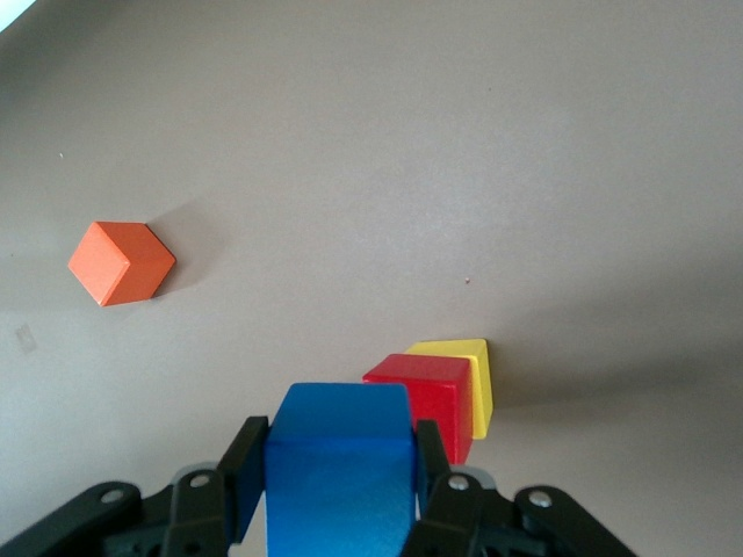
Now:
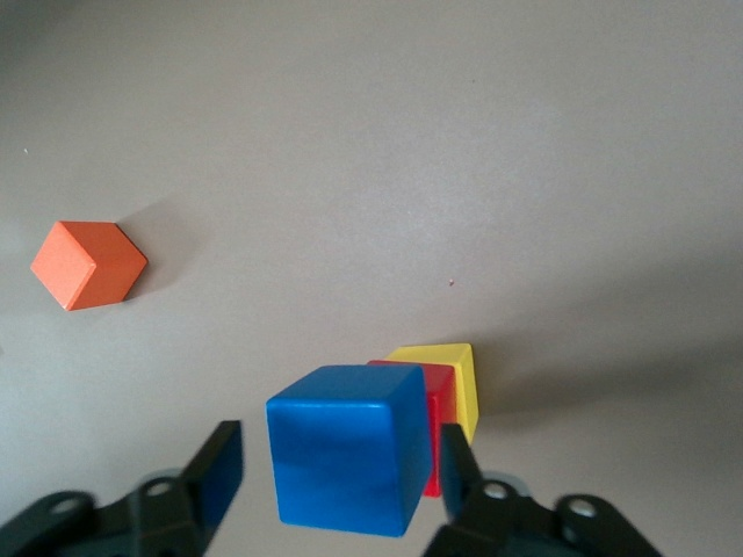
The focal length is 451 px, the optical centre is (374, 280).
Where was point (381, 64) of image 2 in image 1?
[401, 73]
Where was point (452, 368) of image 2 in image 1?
[468, 361]
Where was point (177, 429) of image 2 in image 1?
[202, 421]
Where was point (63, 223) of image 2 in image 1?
[98, 223]
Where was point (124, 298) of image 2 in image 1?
[153, 295]
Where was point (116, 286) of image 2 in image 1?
[146, 283]
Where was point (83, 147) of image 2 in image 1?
[115, 152]
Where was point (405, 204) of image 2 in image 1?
[424, 206]
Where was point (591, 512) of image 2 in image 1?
on the gripper
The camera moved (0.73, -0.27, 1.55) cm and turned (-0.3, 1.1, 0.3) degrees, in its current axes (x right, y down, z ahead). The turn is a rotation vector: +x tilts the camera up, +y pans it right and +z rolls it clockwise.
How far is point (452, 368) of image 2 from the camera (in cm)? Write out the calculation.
Match in image 1: (468, 361)
Lens distortion: small
With the camera's turn undone = (468, 361) rotated by (0.3, -1.1, -0.3) degrees = (459, 358)
Parallax in y = 358 - 368 = -10 px
Pixels from centre = 358 - 280 = 78 px
Depth = (focal length * move down - pixels from centre * move ahead) / parallax = (451 * (-0.27) - 78 * 1.55) / (-10) = (-121.77 - 120.9) / (-10) = -242.67 / (-10) = 24.3 cm
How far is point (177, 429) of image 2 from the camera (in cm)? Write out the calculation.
Match in image 1: (202, 421)
Lens distortion: small
With the camera's turn undone = (202, 421) rotated by (0.3, -1.1, -0.3) degrees = (193, 420)
Parallax in x = 193 - 177 = 16 px
Pixels from centre = 193 - 374 = -181 px
Depth = (focal length * move right - pixels from centre * move ahead) / parallax = (451 * 0.73 - (-181) * 1.55) / 16 = (329.23 - (-280.55)) / 16 = 609.78 / 16 = 38.1 cm
